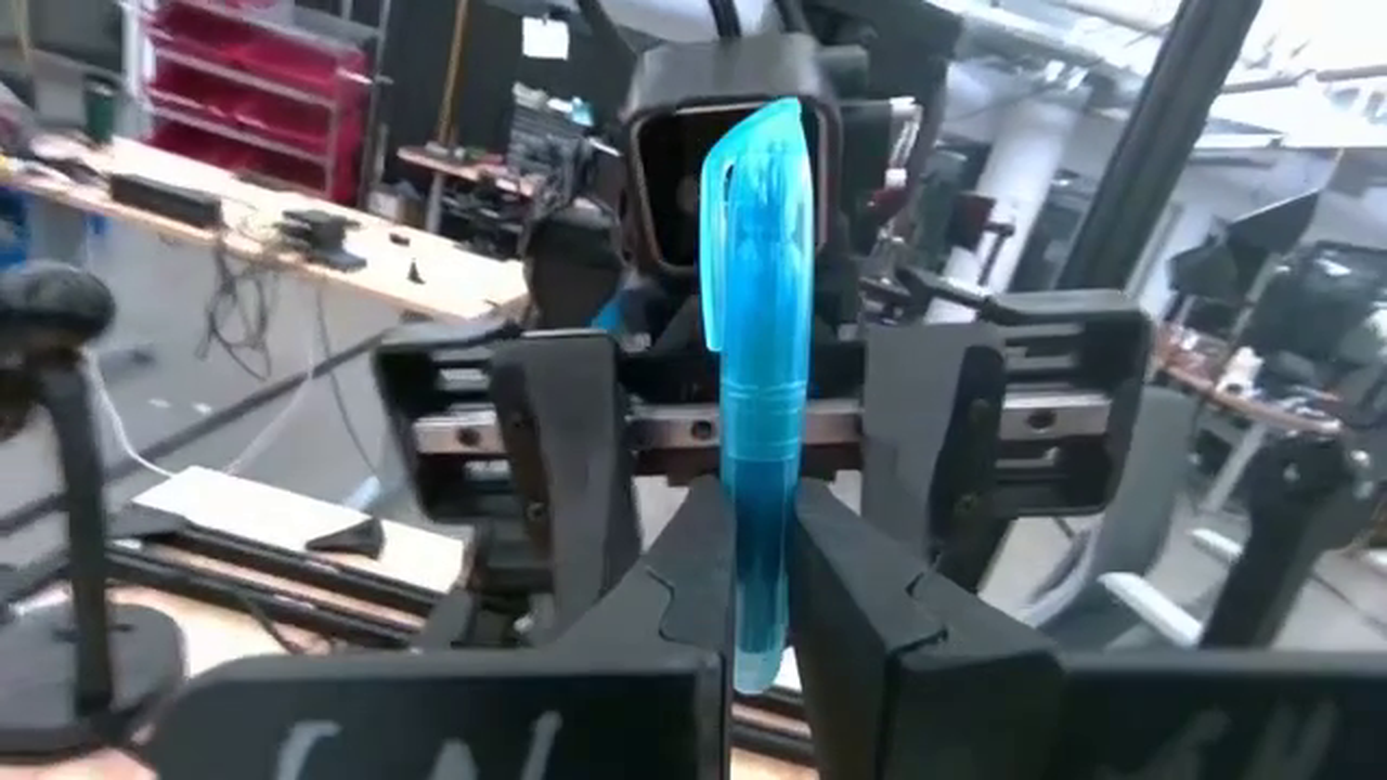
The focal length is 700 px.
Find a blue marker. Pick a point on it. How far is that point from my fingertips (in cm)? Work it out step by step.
Where the fingertips would meet: pixel (764, 519), depth ~ 11.0 cm
Blue marker: pixel (759, 183), depth ~ 8.0 cm
Ahead = object depth - fingertip depth = 8.0 - 11.0 = -3.0 cm
Right of the fingertips ~ -0.3 cm
Down from the fingertips ~ -4.3 cm
Total distance = sqrt(ahead**2 + right**2 + down**2) = sqrt((-3.0)**2 + (-0.3)**2 + (-4.3)**2) = 5.3 cm
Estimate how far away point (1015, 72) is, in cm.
437.3
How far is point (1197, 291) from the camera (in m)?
4.59
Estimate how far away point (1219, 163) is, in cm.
456.8
